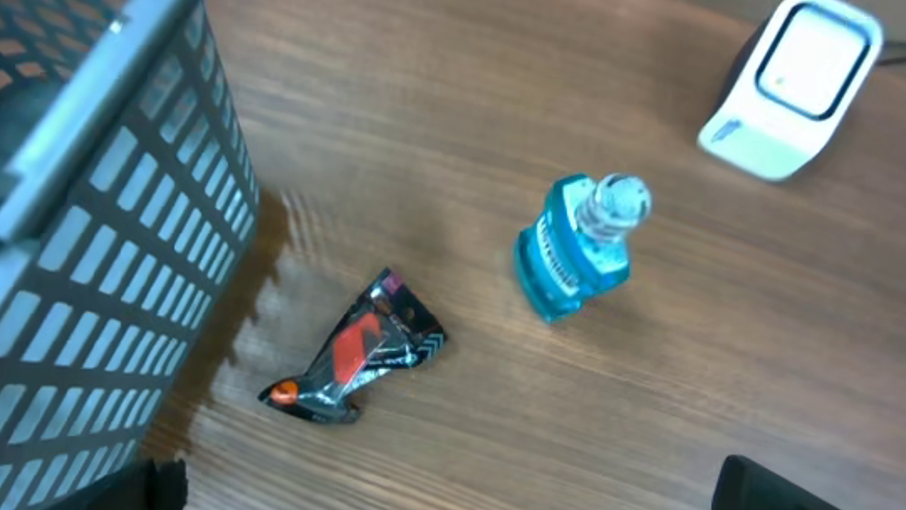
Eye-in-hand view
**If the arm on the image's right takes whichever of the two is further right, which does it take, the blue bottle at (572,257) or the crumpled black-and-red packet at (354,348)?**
The blue bottle

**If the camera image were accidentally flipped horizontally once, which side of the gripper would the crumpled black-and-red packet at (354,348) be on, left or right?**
Right

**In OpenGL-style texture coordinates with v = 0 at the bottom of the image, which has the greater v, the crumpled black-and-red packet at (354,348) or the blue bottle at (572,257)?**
The blue bottle

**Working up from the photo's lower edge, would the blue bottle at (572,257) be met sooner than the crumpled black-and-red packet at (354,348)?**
No

